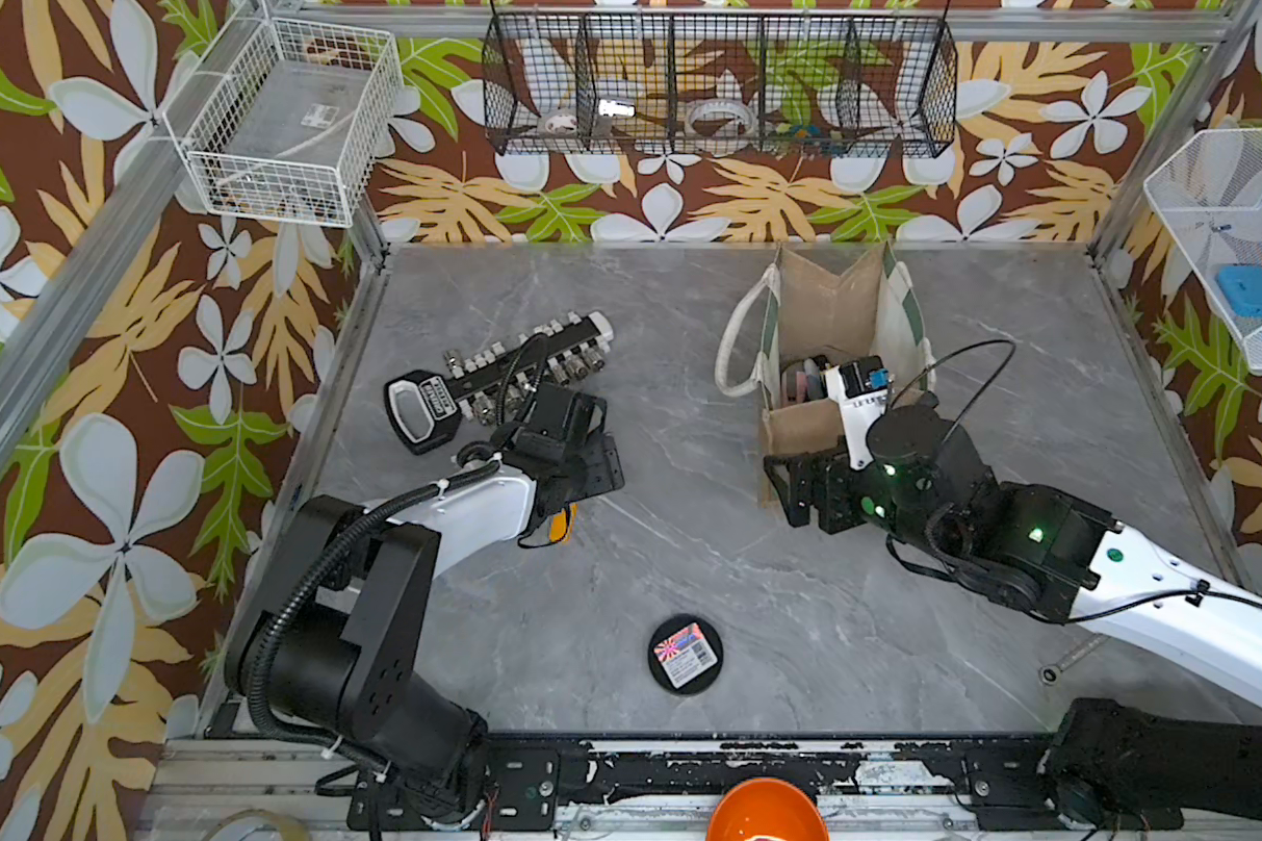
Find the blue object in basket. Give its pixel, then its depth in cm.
(1253, 291), 82.3 cm
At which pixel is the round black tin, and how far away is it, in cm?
(685, 654), 82.0 cm
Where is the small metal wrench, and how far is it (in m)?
(1049, 674), 0.822 m
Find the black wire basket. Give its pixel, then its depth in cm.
(616, 70), 99.8 cm
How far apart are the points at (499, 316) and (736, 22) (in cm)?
53.7
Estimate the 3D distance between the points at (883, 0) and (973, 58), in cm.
15.8
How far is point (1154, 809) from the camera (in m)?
0.61
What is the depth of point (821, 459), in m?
0.65
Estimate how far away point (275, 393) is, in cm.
98.7
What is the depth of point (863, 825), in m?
0.75
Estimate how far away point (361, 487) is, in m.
0.97
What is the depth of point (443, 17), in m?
0.94
